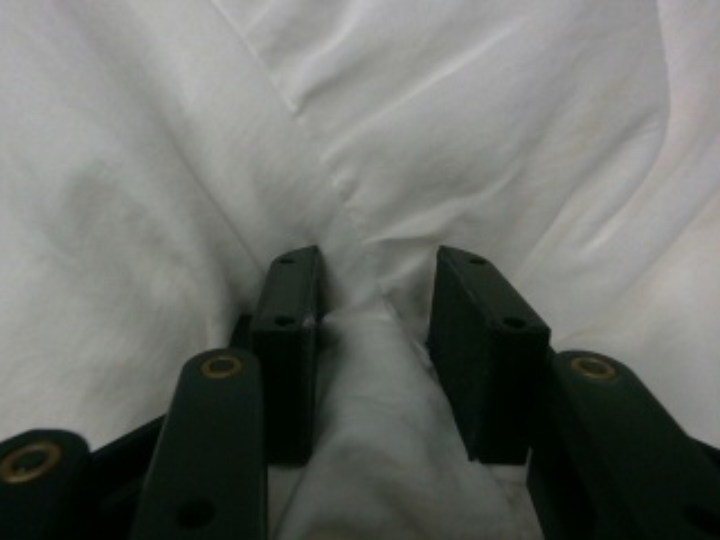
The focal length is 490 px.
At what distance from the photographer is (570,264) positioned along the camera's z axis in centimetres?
12.7

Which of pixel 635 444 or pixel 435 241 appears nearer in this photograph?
pixel 635 444

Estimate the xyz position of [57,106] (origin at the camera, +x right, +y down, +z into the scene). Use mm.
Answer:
(-75, -41, 116)

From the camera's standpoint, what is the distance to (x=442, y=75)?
0.139m

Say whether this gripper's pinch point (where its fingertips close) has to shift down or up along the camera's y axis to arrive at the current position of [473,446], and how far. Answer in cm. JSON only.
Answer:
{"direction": "down", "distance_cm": 2.3}

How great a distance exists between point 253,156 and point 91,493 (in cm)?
8.2

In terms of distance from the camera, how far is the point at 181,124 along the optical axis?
11.9cm

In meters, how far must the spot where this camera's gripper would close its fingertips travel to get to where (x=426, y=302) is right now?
0.019

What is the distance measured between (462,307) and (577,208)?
59 mm

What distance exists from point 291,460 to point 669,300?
10.7 cm

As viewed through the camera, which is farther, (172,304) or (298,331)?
(172,304)

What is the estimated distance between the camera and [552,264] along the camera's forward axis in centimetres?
12.7

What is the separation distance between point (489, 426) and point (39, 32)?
0.140m

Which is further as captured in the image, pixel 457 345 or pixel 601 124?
pixel 601 124

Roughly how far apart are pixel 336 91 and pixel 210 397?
86mm

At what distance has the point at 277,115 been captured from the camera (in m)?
0.120

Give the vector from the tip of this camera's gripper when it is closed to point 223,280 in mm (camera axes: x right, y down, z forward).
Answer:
(-33, -4, 1)

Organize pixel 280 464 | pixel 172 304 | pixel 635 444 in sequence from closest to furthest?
pixel 635 444
pixel 280 464
pixel 172 304

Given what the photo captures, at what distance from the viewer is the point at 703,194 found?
0.426ft

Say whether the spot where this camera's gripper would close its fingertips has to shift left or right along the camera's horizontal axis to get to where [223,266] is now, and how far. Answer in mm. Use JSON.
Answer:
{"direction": "left", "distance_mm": 34}

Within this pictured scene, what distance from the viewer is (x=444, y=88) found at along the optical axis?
13.6cm

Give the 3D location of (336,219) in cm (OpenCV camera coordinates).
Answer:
(-0.6, -1.3, 12.4)

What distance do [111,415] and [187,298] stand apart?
3.0 cm

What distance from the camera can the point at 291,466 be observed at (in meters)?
0.081

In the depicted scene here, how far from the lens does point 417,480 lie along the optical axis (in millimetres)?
81

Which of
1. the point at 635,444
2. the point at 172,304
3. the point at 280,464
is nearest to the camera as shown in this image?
the point at 635,444

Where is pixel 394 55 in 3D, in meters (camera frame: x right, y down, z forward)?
(0.009, -0.058, 0.133)
